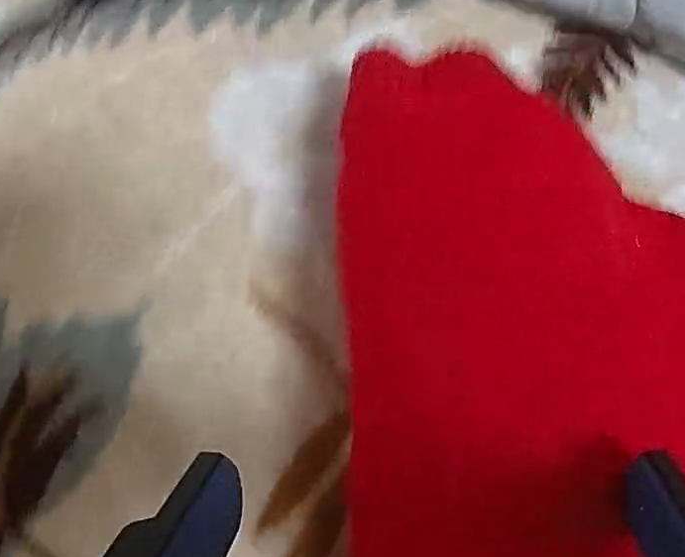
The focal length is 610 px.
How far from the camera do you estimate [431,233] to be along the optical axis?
0.158 m

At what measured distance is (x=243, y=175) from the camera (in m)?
0.192

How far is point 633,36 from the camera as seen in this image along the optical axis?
0.823ft

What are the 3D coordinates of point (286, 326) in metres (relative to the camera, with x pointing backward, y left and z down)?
(-0.179, 0.016, 0.014)

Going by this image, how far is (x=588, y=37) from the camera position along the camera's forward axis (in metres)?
0.256

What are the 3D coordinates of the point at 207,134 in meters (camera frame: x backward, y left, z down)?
(-0.194, 0.045, -0.047)

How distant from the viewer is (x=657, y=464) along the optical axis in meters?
0.102

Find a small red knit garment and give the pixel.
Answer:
[563, 402]

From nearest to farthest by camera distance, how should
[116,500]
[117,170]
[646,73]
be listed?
[116,500]
[117,170]
[646,73]

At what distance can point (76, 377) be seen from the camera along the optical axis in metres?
0.160

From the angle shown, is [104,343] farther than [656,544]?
Yes

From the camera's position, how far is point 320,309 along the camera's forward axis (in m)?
0.183

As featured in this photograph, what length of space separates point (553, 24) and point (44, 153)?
0.220 meters

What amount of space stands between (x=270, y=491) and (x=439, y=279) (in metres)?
0.074

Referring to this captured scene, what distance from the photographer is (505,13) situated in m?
0.247

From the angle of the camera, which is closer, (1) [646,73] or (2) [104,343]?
(2) [104,343]

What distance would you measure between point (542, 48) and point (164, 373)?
203mm

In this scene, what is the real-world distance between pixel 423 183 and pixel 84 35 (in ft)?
0.454
